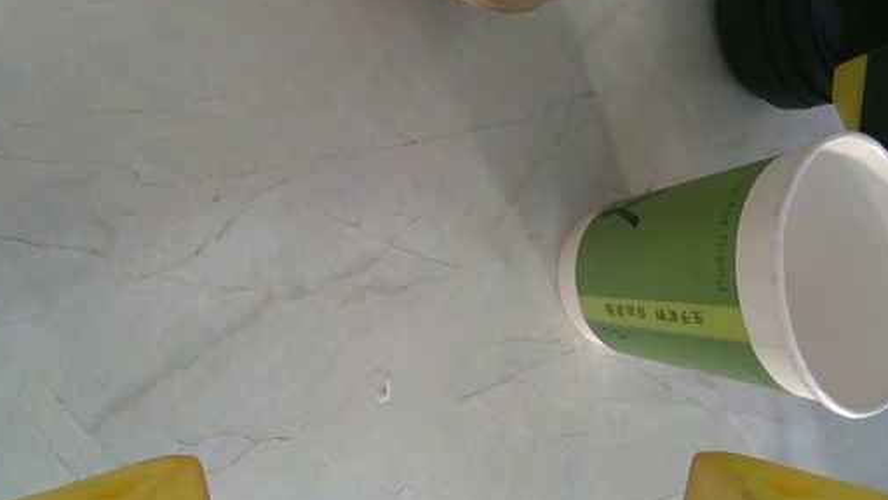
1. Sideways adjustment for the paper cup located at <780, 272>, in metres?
To line the gripper up with the paper cup located at <780, 272>, it needs to move 0.095 m right.
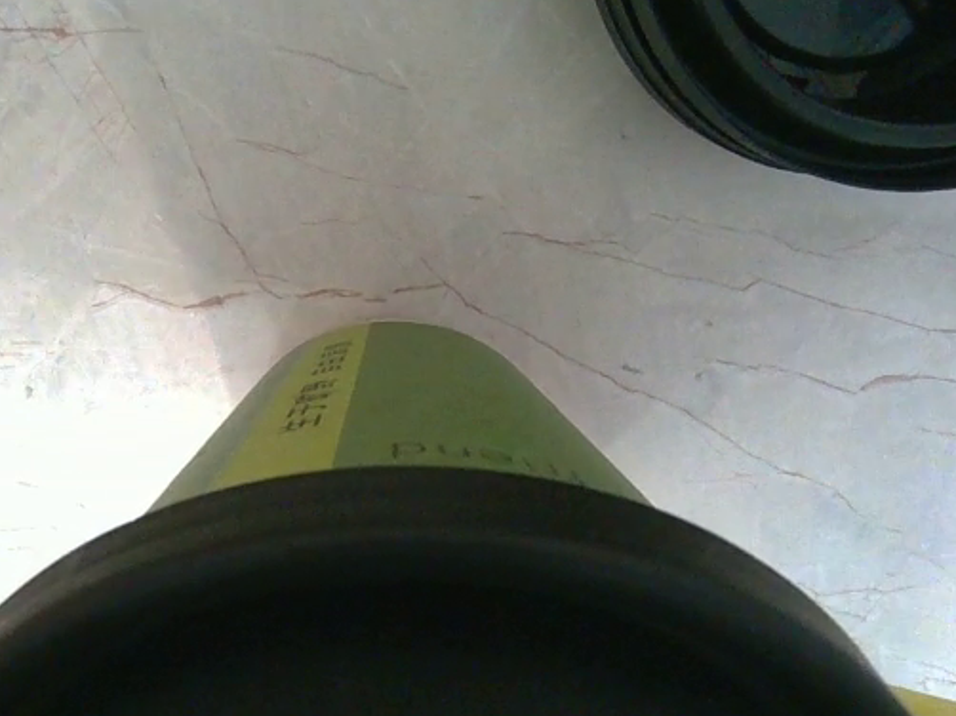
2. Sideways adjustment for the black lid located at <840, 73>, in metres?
To line the gripper up with the black lid located at <840, 73>, it needs to move 0.068 m right.
